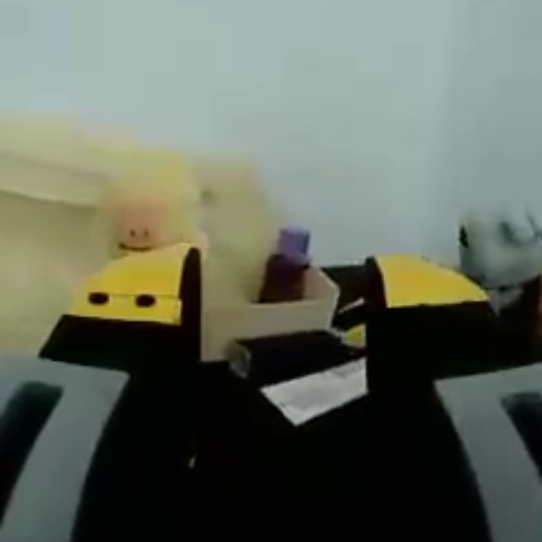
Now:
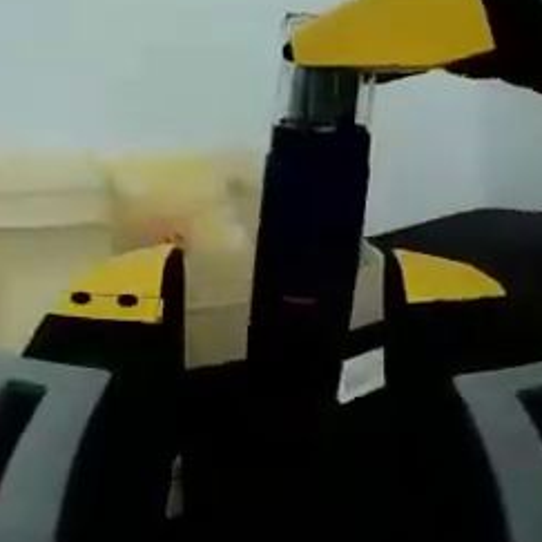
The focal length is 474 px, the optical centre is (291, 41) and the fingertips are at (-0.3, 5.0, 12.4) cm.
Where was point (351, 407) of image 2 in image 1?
[311, 424]
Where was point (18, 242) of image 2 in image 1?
out of view
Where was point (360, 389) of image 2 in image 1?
[312, 408]
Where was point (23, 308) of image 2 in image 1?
out of view
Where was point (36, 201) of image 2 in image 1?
[22, 169]
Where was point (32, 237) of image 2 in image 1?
[12, 202]
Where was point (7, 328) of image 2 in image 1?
out of view
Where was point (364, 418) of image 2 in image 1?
[338, 427]
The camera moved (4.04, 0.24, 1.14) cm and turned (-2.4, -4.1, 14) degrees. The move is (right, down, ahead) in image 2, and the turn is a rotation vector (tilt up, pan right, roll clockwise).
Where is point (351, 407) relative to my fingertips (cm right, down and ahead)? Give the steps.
In image 1: (311, 424)
Lens distortion: too large to triangulate
Estimated depth ≈ 22.4 cm
Right of the camera ≈ 3.7 cm
Down from the camera ≈ 22.3 cm
Offset = (right, down, depth) - fingertips = (3.7, 22.3, 22.4) - (-0.3, 5.0, 12.4) = (4.0, 17.3, 10.0) cm
Between the fingers? no
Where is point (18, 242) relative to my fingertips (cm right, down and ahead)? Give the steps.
In image 1: out of view, so can't triangulate
Estimated depth ≈ 24.4 cm
Right of the camera ≈ -17.2 cm
Down from the camera ≈ 12.7 cm
Offset = (right, down, depth) - fingertips = (-17.2, 12.7, 24.4) - (-0.3, 5.0, 12.4) = (-16.9, 7.7, 12.0) cm
Between the fingers? no
